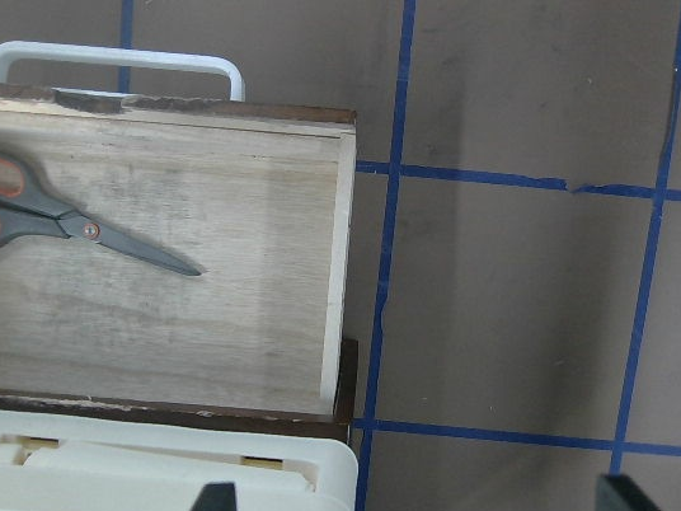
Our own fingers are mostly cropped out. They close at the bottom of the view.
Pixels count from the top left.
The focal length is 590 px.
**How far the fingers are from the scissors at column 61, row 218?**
It's 347 millimeters.

